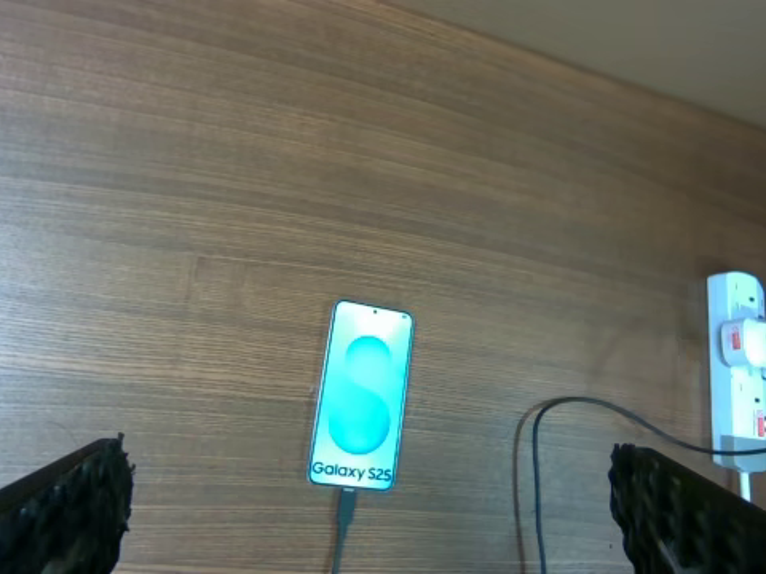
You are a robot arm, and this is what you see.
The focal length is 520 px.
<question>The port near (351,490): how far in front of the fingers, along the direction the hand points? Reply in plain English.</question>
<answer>Ignoring sideways offset, the port near (351,490) is ahead of the fingertips along the approach axis by 225 millimetres.</answer>
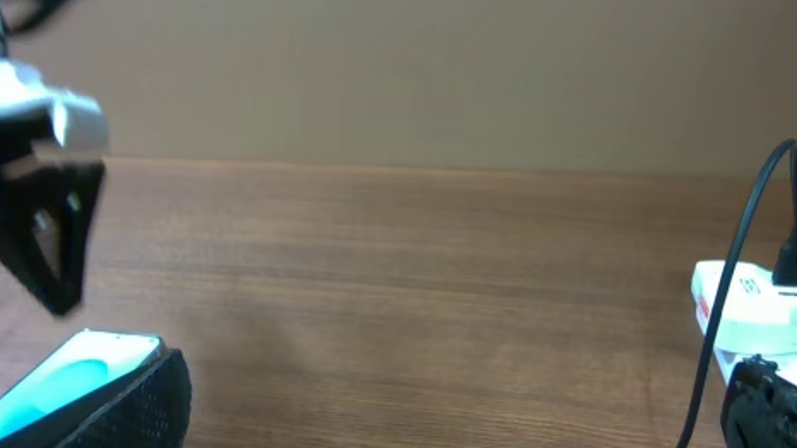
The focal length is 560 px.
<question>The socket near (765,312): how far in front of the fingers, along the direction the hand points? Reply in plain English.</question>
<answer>Ignoring sideways offset, the socket near (765,312) is ahead of the fingertips along the approach axis by 191 millimetres.</answer>
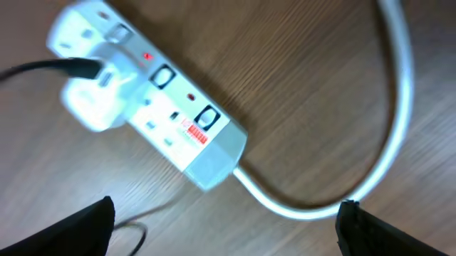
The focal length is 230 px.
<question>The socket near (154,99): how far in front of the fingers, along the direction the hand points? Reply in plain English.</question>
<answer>Ignoring sideways offset, the socket near (154,99) is ahead of the fingertips along the approach axis by 133 millimetres.</answer>
